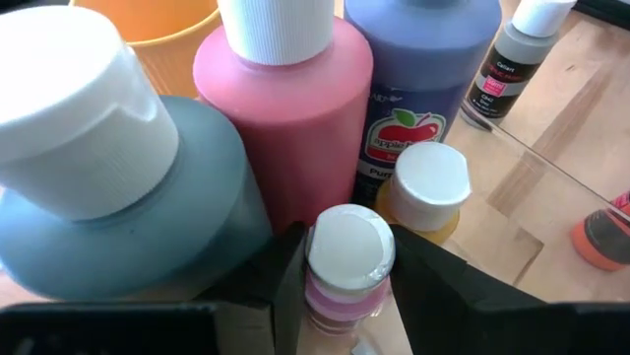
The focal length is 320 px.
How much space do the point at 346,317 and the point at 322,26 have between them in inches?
3.65

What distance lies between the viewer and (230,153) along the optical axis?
0.222 ft

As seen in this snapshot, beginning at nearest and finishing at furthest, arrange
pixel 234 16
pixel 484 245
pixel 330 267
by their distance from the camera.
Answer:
1. pixel 234 16
2. pixel 330 267
3. pixel 484 245

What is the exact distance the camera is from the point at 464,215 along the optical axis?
0.21m

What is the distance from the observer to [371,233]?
3.68 inches

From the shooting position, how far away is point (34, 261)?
0.174 feet

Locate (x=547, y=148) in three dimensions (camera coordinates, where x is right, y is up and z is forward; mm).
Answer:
(177, 25, 243)

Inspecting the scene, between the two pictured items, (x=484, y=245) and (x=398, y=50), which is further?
(x=484, y=245)

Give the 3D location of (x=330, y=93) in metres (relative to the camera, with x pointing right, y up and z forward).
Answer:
(0.003, 0.021, 0.077)

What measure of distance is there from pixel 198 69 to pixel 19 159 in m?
0.05

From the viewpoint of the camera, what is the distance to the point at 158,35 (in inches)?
8.09

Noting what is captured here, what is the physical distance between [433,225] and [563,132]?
0.700ft

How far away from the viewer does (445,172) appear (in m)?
0.11

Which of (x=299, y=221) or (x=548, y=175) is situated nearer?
(x=299, y=221)

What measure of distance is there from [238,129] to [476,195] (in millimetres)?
195

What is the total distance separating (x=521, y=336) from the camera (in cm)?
4.5

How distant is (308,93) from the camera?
7.5 cm

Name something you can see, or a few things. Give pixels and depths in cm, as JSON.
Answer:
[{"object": "large grey-blue bottle", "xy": [129, 217], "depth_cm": 5.5}, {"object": "white cap", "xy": [349, 248], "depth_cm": 9.2}]
